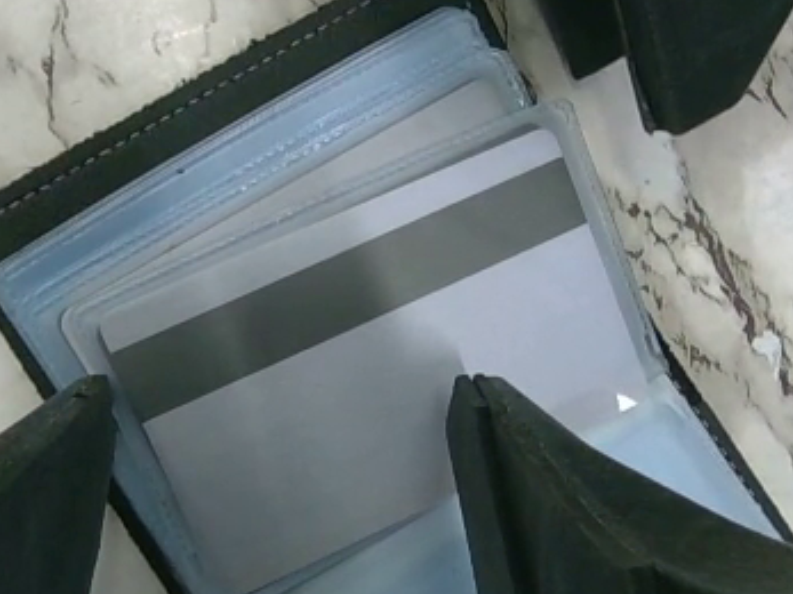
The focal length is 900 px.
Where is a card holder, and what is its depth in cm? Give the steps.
Position in the image: (149, 263)
Edges: (159, 572), (627, 273)
Apparent size = sqrt((627 - 159)**2 + (572 - 273)**2) = 555 px
True size ~ 10.4 cm
Depth = focal length * true size / apparent size = 900 * 10.4 / 555 = 16.9 cm
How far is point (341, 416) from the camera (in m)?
0.159
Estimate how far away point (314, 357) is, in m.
0.157
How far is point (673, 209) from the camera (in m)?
0.180
